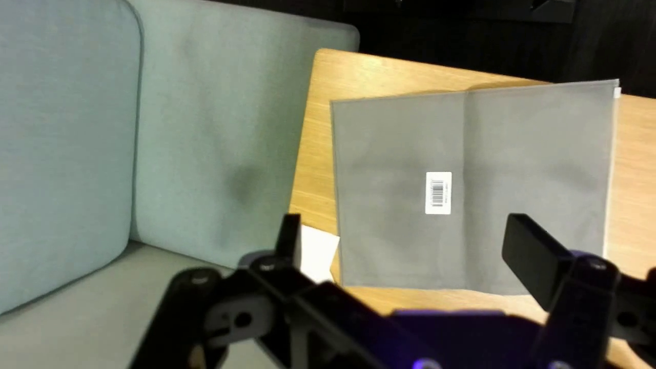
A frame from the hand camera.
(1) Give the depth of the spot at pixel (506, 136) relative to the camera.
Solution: 18.5 inches.
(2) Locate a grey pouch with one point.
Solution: (492, 169)
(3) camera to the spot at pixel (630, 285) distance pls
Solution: 4.4 inches.
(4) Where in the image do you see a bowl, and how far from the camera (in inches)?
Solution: Can't see any bowl.
